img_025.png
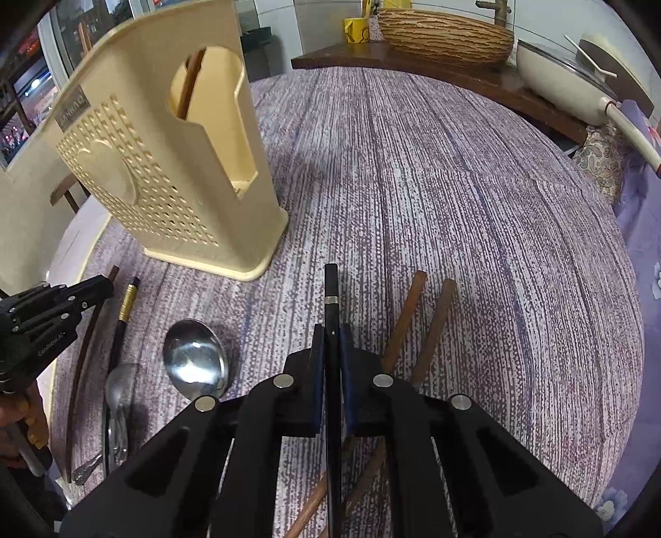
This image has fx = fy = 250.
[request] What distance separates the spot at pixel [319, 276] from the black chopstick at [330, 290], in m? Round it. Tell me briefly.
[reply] Roughly 0.02 m in a straight line.
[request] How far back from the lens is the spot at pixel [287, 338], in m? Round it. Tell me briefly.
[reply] 0.14 m or so.
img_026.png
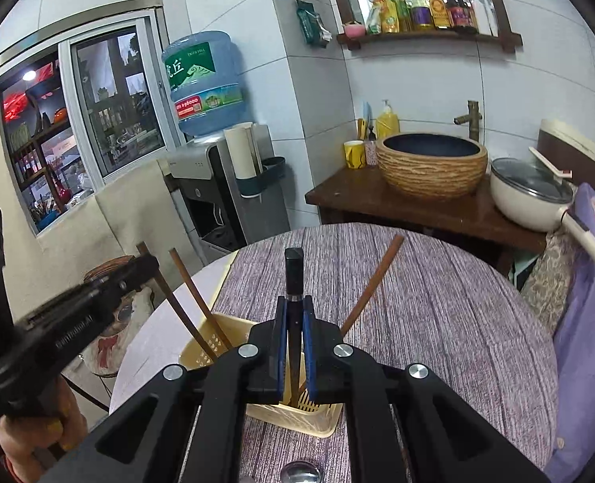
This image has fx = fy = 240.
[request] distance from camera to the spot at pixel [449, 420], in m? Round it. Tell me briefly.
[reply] 0.05 m or so.
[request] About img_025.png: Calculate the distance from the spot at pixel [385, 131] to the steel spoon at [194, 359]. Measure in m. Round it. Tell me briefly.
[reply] 0.27 m
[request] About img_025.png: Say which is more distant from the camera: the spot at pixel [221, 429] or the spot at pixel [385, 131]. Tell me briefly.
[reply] I think the spot at pixel [385, 131].
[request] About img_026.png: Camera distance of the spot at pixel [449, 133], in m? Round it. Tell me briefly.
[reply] It's 0.78 m away.
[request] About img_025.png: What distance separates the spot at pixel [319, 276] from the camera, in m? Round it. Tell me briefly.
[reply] Its depth is about 0.15 m.
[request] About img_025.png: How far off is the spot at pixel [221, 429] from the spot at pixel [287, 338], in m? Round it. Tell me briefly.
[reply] Around 0.08 m.
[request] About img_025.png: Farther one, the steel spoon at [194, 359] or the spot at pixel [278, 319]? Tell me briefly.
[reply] The spot at pixel [278, 319] is farther.
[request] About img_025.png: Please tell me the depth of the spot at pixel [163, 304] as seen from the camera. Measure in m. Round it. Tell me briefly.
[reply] Looks like 0.16 m.
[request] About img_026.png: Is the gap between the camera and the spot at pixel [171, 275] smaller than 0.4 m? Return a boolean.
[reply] false
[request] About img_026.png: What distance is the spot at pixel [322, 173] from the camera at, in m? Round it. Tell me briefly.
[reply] It's roughly 0.90 m from the lens.
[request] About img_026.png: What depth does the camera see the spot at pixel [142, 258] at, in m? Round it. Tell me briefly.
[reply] About 0.15 m.
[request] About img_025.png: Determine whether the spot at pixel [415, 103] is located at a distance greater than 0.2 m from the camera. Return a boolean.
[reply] true
